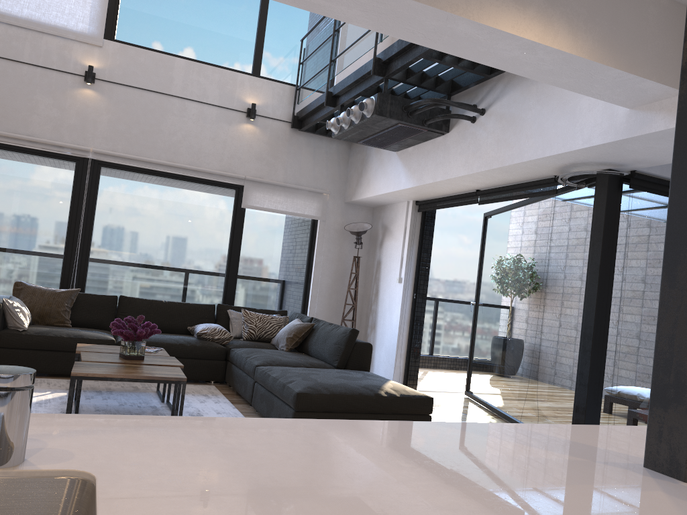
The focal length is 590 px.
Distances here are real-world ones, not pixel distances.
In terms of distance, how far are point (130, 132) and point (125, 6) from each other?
1350 mm

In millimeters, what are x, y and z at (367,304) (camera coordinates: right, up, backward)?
(289, -464, -7229)

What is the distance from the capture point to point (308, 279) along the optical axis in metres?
7.14

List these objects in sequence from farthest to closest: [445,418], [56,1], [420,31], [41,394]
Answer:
[56,1], [445,418], [41,394], [420,31]

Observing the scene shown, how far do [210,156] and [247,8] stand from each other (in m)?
1.79

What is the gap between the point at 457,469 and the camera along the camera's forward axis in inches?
42.3

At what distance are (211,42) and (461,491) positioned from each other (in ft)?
21.7

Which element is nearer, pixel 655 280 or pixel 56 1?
pixel 655 280

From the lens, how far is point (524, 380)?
5184 millimetres

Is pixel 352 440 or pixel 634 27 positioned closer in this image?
pixel 352 440

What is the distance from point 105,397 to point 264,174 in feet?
10.9

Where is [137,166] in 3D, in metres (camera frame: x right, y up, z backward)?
(-2.20, 1.07, -6.35)

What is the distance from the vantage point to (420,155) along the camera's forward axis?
563cm

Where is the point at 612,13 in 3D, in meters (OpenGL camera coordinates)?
(1.31, 1.23, -2.88)

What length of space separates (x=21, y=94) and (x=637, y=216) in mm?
5705

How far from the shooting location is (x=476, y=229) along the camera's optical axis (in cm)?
4420

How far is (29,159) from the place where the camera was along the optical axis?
19.7ft

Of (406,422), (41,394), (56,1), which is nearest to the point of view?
(406,422)

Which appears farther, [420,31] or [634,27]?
[634,27]

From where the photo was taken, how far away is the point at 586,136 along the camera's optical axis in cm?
371

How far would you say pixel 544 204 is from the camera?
5197 mm

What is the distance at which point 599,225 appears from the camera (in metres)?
4.18

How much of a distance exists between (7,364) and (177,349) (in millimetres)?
1334
